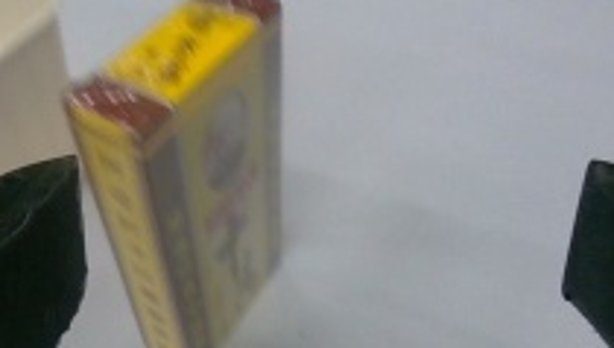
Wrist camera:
Prompt: Looking at this photo, is the surface at (516,276) or the box located at (191,168) farther from where the picture was taken?
A) the surface at (516,276)
B) the box located at (191,168)
Response: A)

Prompt: Looking at this photo, is the surface at (606,317) or the surface at (74,68) farther from where the picture was taken?
A) the surface at (74,68)
B) the surface at (606,317)
Response: A)

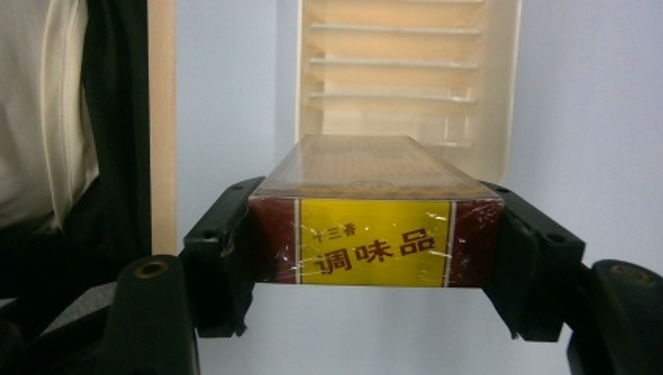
Prompt: Looking at this photo, is the surface at (446,274) or the rack located at (405,71) farther from where the picture was taken?
A) the rack located at (405,71)
B) the surface at (446,274)
Response: A)

Prompt: Looking at this photo, is the surface at (349,233) or the surface at (22,19) farther from where the picture was taken?
A) the surface at (349,233)
B) the surface at (22,19)
Response: B)

